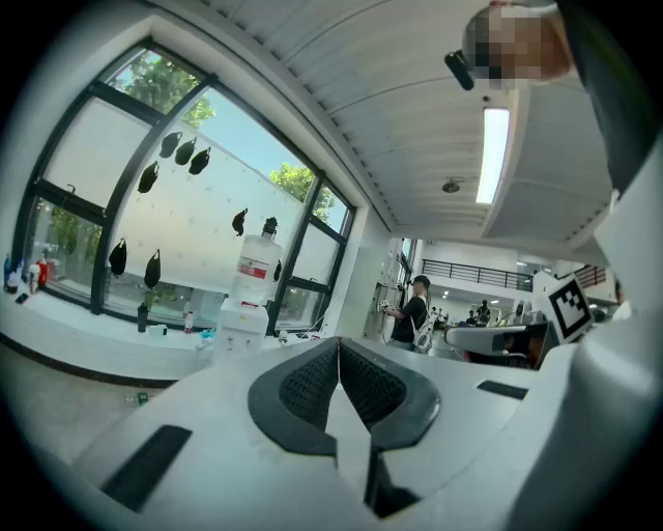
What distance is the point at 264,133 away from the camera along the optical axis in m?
1.300

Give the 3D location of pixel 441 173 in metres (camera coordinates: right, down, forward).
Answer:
(1.395, -1.167, 1.616)

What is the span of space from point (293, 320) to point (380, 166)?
2.456 meters

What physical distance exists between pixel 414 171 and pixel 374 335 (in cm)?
247.7

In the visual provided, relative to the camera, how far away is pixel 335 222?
2.425 meters

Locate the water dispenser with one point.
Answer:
[246,311]

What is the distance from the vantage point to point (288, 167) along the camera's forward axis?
1.620 m

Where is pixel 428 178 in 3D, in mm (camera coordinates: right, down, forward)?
(1298, -1170, 1800)

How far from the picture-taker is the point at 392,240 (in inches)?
142.74

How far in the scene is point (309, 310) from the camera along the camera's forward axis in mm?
2273

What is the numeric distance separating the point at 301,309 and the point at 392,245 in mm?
2665

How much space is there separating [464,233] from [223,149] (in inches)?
147.87

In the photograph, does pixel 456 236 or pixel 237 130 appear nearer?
pixel 237 130

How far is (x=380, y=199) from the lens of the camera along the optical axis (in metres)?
2.569

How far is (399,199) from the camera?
2.493 meters

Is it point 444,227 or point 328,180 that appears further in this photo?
point 444,227

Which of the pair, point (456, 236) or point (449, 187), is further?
point (456, 236)

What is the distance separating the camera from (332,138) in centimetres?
147.4
